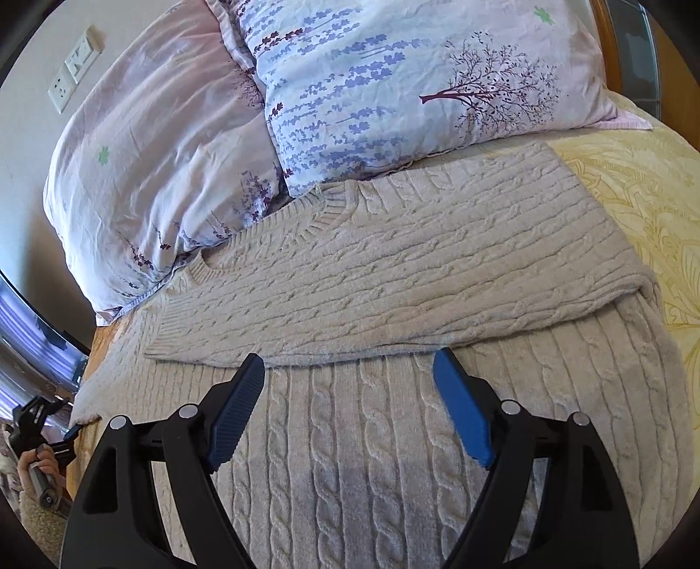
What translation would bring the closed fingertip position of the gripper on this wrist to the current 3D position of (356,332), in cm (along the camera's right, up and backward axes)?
(0.3, 1.0, -1.8)

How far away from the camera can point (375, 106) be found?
0.624 ft

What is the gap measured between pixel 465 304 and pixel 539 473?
0.091 meters

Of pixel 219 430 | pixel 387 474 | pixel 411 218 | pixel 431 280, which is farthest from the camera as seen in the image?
pixel 411 218

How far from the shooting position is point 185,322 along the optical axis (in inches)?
9.26

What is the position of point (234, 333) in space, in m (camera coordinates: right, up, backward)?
(-0.089, -0.038, -0.194)

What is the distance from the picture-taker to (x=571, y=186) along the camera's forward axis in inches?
4.89

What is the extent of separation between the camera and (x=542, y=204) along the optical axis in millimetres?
136

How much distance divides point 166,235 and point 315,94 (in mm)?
241

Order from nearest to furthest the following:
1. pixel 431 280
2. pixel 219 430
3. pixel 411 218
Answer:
1. pixel 219 430
2. pixel 431 280
3. pixel 411 218

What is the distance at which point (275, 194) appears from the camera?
273 mm

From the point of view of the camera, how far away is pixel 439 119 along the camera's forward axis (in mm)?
186

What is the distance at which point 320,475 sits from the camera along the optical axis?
0.103 metres

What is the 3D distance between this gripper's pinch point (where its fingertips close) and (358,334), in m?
0.020

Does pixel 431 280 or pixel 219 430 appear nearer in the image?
pixel 219 430

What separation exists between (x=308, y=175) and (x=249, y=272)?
4.21 inches

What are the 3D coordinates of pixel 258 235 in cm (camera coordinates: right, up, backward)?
(-9.4, 5.1, -26.6)

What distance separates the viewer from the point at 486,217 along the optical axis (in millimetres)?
151

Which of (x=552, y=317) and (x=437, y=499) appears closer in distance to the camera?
(x=437, y=499)

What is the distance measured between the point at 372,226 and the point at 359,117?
10.0 cm

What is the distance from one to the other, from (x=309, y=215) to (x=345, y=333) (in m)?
0.131

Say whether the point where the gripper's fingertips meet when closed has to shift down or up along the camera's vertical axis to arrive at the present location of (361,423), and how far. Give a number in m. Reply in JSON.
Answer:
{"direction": "down", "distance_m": 0.028}

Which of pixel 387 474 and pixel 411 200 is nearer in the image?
pixel 387 474

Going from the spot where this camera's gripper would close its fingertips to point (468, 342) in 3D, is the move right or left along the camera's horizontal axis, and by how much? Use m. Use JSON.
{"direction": "right", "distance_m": 0.055}

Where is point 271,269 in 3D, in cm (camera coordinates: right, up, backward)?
(-6.5, 1.2, -22.1)

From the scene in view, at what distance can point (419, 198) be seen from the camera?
0.617 ft

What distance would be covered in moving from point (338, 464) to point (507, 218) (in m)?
0.166
